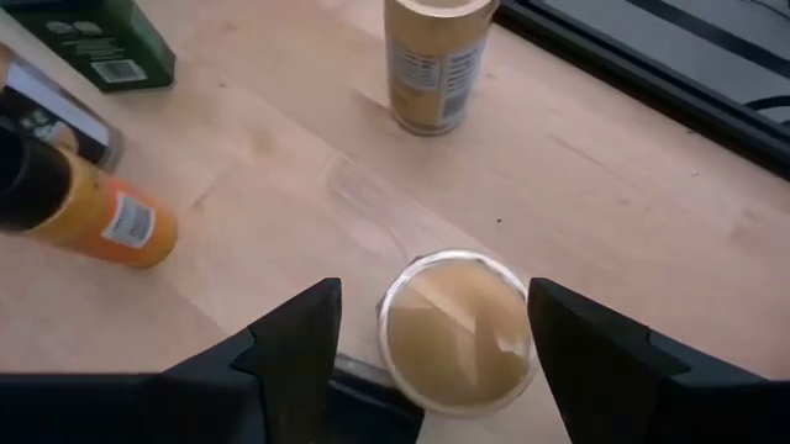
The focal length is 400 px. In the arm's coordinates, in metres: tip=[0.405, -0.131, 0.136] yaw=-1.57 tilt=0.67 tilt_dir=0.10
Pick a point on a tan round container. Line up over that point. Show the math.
Tan round container: at (457, 344)
Spot straight below the gripper: (435, 304)
Error right in the image ~ 0.007 m
Error up in the image ~ -0.014 m
Image right, in the arm's axes = (cos(yaw), sin(yaw)) = (cos(-1.57), sin(-1.57)) = (0.001, -1.000)
Image up, in the arm's axes = (-sin(yaw), cos(yaw)) = (1.000, 0.001)
Move = error right * image right + error up * image up = 0.007 * (0.001, -1.000) + (-0.014) * (1.000, 0.001) = (-0.014, -0.007) m
New position = tip + move = (0.405, -0.131) + (-0.014, -0.007) = (0.391, -0.138) m
Length of the move = sqrt((-0.014)**2 + (-0.007)**2) = 0.016 m
Lined up before the move (within 0.02 m)? 0.016 < 0.02, so yes
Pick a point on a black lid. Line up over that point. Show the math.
Black lid: at (33, 165)
Spot straight below the gripper: (435, 304)
Error right in the image ~ -0.167 m
Error up in the image ~ 0.058 m
Image right, in the arm's axes = (cos(yaw), sin(yaw)) = (cos(-1.57), sin(-1.57)) = (0.001, -1.000)
Image up, in the arm's axes = (-sin(yaw), cos(yaw)) = (1.000, 0.001)
Move = error right * image right + error up * image up = -0.167 * (0.001, -1.000) + 0.058 * (1.000, 0.001) = (0.058, 0.167) m
New position = tip + move = (0.405, -0.131) + (0.058, 0.167) = (0.463, 0.036) m
Length of the move = sqrt(0.058**2 + 0.167**2) = 0.177 m
Lined up before the move (within 0.02 m)? 0.177 >= 0.02, so no
